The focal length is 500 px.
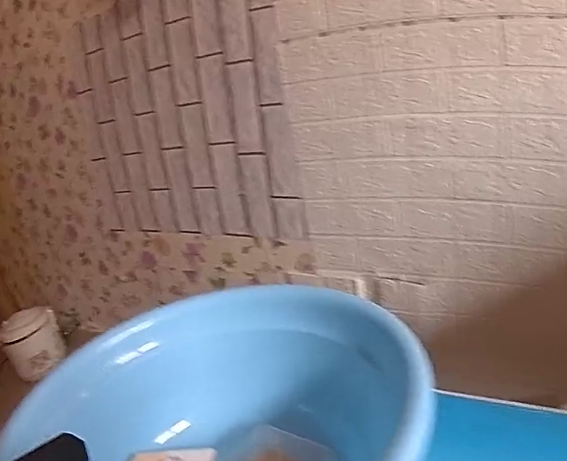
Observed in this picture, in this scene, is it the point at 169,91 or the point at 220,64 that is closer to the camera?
the point at 220,64

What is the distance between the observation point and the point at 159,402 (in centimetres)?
34.0

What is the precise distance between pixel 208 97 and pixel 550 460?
933 mm

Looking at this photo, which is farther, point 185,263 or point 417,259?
point 185,263

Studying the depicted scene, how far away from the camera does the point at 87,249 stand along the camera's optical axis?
1.49m

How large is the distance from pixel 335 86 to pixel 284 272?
1.405 ft

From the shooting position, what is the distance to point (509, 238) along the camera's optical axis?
0.77m

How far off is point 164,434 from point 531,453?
259mm

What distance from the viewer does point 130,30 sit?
3.474ft

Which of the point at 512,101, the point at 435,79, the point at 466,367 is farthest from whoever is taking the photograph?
the point at 466,367

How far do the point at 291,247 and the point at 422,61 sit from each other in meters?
0.47

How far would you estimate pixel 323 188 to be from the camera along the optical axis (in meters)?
0.94

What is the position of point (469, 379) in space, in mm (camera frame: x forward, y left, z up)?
(915, -377, -296)

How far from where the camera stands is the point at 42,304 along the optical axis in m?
1.87

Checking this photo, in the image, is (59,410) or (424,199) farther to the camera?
(424,199)

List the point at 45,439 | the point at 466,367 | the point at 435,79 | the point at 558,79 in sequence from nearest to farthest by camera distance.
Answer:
the point at 45,439 → the point at 558,79 → the point at 435,79 → the point at 466,367

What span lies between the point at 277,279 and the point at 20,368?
1164mm

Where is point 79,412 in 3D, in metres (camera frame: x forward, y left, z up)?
(0.301, 0.144, -0.111)

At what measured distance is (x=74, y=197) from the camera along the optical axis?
1422 mm

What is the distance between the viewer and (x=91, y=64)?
116.7cm

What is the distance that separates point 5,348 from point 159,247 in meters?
0.84

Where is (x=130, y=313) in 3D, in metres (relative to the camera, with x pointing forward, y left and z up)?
(1.508, 0.492, -0.237)

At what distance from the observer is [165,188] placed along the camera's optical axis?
1187mm
